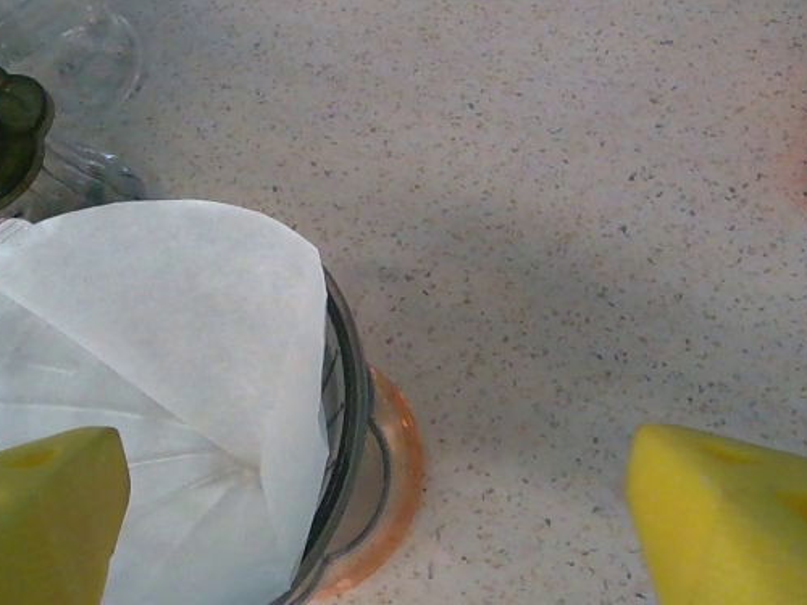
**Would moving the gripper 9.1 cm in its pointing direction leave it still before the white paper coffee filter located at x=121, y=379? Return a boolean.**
False

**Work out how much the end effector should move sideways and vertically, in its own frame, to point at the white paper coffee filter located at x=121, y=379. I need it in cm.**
Shift 6.4 cm to the left and 3.5 cm down.

